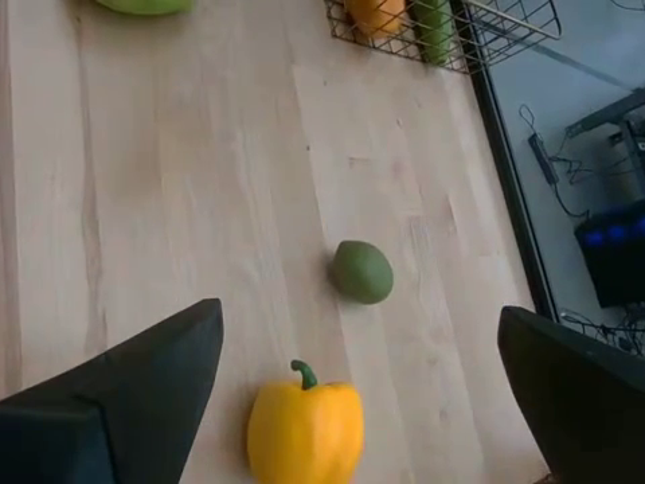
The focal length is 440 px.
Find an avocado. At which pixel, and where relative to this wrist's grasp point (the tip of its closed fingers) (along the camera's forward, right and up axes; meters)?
(363, 272), offset (0.259, 0.023, -0.006)

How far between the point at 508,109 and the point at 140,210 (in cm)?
240.0

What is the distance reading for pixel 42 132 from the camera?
30.1 cm

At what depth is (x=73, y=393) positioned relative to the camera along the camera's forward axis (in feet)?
0.200

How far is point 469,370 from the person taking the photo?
458 millimetres

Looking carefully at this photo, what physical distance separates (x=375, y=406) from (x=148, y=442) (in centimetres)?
34.1

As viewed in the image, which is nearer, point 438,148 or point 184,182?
point 184,182

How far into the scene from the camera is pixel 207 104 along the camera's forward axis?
1.238 feet

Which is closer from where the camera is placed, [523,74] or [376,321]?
[376,321]

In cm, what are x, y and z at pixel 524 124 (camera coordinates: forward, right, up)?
(237.2, 110.9, 64.4)

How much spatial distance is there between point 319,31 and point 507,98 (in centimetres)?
218.6

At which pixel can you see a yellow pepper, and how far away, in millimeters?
(305,428), 272 millimeters

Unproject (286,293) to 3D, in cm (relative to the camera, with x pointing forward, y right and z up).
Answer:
(36.8, -3.0, -4.4)

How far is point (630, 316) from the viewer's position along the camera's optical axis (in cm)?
237.2

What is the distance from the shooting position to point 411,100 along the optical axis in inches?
20.87

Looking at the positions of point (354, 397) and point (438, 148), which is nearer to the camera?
point (354, 397)

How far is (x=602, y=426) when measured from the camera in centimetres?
7.2

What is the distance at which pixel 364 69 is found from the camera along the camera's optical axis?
0.500 m

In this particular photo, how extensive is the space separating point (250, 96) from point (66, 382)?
14.73 inches
